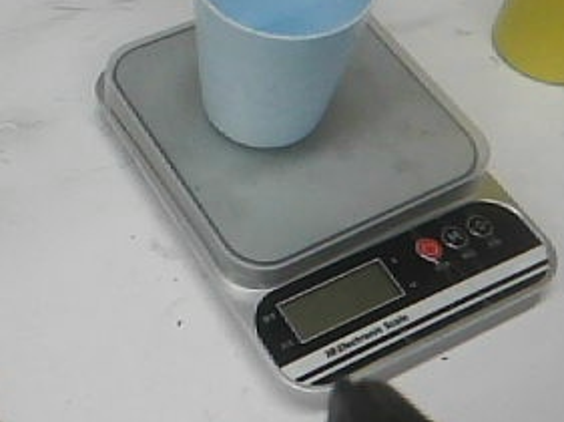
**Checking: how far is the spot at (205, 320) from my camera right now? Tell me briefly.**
43.6 centimetres.

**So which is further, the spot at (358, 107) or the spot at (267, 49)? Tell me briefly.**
The spot at (358, 107) sits farther back.

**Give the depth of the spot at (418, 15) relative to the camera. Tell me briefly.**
It's about 57.1 centimetres away.

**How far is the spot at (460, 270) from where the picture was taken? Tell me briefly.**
Depth: 44.5 centimetres.

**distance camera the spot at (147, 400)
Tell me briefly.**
Approximately 40.9 centimetres.

